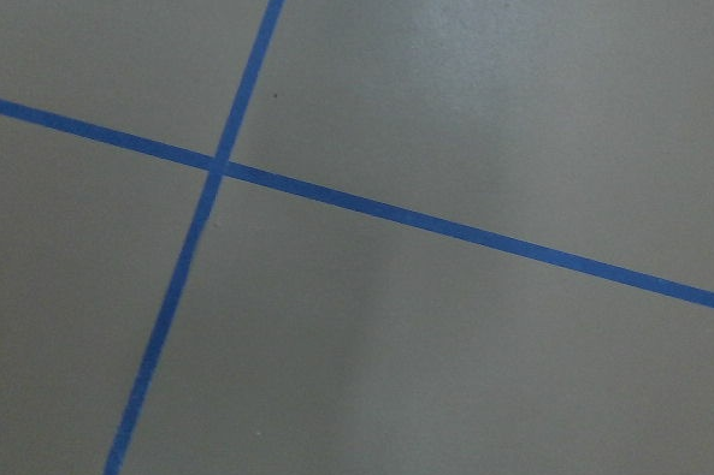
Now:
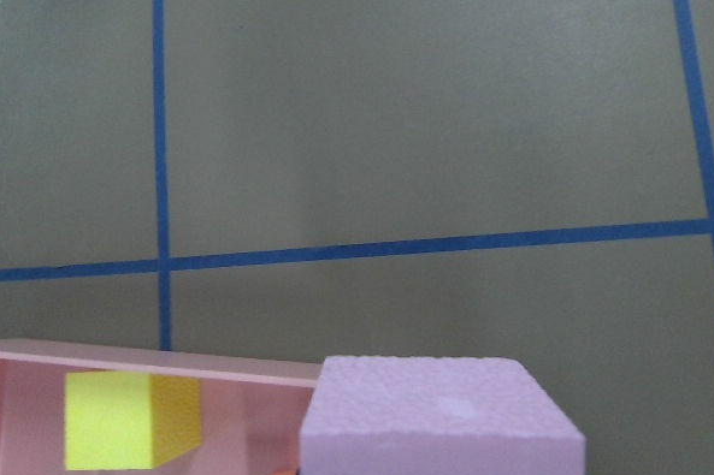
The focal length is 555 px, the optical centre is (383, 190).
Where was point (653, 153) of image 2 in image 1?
[197, 80]
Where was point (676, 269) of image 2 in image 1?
[165, 191]
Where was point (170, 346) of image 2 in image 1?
out of view
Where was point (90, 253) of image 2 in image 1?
out of view
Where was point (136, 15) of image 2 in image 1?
out of view
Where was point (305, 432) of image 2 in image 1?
out of view
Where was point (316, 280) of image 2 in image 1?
out of view
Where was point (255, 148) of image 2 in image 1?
out of view
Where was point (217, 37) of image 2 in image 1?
out of view
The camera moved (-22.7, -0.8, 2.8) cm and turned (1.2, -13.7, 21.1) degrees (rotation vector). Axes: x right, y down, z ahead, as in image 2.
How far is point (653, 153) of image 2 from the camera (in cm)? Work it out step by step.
Same point in image 1: (197, 80)
Lens distortion: small
With the camera's turn undone = (197, 80) rotated by (-1.2, 13.7, -21.1) degrees = (311, 144)
Shift in x = 311 - 653 = -342 px
Pixels from centre = 311 - 383 = -72 px
Depth = (focal length · move right - pixels from centre · move ahead) / shift = (555 · (-22.7) - (-72) · 2.8) / (-342) = (-12598.5 - (-201.6)) / (-342) = -12396.9 / (-342) = 36.2 cm
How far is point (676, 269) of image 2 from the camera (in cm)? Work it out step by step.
Same point in image 1: (165, 191)
Lens distortion: small
With the camera's turn undone = (165, 191) rotated by (-1.2, 13.7, -21.1) degrees = (320, 253)
Shift in x = 320 - 676 = -356 px
Pixels from centre = 320 - 383 = -63 px
Depth = (focal length · move right - pixels from centre · move ahead) / shift = (555 · (-22.7) - (-63) · 2.8) / (-356) = (-12598.5 - (-176.4)) / (-356) = -12422.1 / (-356) = 34.9 cm
